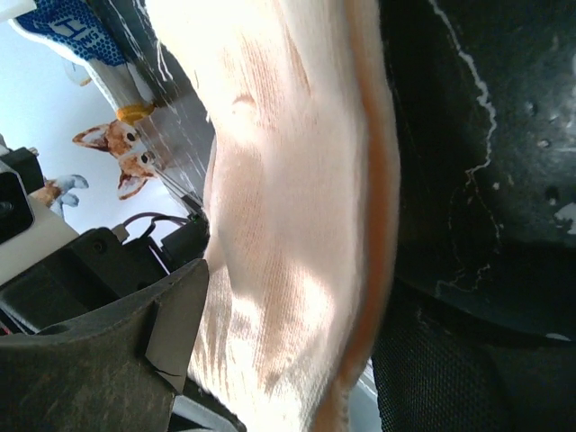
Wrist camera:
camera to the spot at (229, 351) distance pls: Approx. 13.8 cm.
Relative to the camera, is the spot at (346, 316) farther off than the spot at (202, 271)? No.
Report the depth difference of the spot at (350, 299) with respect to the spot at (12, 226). Approx. -8.6 cm.
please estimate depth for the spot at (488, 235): Approx. 8.4 cm.
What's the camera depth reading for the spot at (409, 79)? Approx. 7.7 cm.
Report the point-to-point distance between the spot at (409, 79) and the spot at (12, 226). Approx. 19.7 cm.
